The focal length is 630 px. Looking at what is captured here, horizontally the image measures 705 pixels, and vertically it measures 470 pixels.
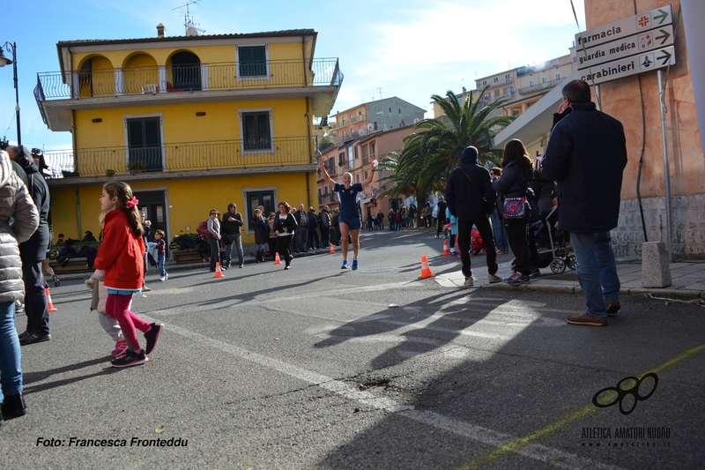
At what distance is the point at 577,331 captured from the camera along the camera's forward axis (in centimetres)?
543

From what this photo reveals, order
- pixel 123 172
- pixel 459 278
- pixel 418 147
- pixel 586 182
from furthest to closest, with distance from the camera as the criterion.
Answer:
1. pixel 418 147
2. pixel 123 172
3. pixel 459 278
4. pixel 586 182

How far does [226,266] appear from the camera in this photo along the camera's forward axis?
19.7m

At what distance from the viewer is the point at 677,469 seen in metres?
2.69

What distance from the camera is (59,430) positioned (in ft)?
12.3

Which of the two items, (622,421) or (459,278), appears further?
(459,278)

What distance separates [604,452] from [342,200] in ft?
33.2

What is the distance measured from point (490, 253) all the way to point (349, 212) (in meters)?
4.42

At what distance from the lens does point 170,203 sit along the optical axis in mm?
30453

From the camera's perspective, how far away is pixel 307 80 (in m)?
31.5

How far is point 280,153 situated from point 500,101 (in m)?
12.6

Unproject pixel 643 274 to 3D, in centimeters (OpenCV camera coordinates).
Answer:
(331, 45, 715)

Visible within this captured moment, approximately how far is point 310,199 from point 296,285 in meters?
19.9

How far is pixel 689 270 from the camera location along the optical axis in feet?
26.7

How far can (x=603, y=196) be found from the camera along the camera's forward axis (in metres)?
5.67

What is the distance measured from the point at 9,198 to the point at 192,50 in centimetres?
2930

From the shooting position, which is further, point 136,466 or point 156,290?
point 156,290

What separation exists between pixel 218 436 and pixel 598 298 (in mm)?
3720

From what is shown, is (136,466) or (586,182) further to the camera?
(586,182)

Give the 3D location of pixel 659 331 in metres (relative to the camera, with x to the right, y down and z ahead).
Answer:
(2.56, 0.81, 5.23)

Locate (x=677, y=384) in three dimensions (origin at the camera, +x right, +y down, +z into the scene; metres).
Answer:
(1.94, 0.89, 3.75)

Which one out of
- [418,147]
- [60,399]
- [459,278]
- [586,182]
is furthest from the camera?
[418,147]

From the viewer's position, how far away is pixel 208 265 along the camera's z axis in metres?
22.4
